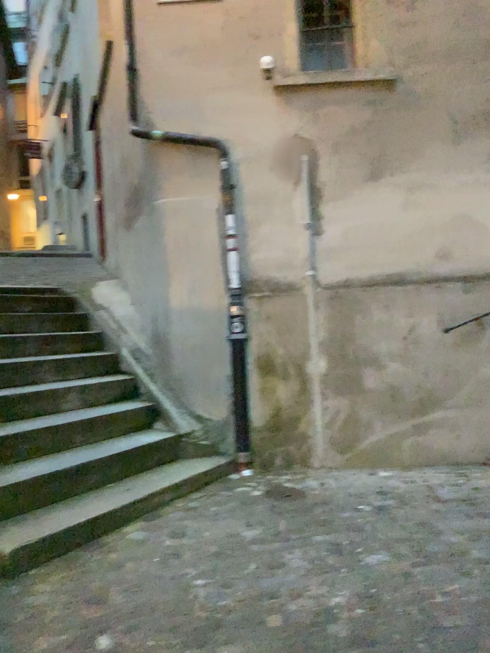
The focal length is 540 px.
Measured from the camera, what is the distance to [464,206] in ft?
13.5

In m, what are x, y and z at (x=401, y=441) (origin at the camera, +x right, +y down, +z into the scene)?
(1.11, 0.87, 3.85)

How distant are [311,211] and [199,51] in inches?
59.0

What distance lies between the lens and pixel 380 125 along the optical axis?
163 inches

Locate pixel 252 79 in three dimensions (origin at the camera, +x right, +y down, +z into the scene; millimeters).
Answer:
(67, -1835, 4141)

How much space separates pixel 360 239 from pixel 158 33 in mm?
2196

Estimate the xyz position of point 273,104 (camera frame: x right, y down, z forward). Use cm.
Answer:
(22, -164, 414)

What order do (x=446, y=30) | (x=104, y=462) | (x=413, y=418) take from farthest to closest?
(x=446, y=30)
(x=413, y=418)
(x=104, y=462)

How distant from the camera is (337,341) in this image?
12.9 ft

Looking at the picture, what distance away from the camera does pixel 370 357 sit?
3932 millimetres

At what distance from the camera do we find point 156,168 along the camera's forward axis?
4.16 m

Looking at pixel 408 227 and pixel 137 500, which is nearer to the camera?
pixel 137 500

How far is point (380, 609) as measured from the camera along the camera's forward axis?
207 cm

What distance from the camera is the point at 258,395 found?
12.8 ft

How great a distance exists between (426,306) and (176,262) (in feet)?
6.15

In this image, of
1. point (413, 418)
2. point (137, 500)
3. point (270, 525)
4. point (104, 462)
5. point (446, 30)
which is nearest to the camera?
point (270, 525)

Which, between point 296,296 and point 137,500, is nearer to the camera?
point 137,500

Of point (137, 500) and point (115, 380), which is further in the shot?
point (115, 380)

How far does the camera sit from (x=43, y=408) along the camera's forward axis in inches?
144

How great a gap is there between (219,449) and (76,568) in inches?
61.7

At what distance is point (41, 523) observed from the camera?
267cm

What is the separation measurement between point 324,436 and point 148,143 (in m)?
2.58

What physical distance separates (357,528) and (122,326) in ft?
9.03
